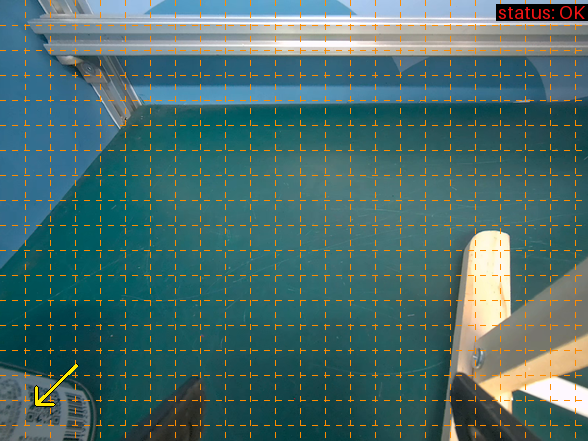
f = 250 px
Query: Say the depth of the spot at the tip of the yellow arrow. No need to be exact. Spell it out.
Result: one hundred nineteen millimetres
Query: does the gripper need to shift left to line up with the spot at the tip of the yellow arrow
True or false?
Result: true
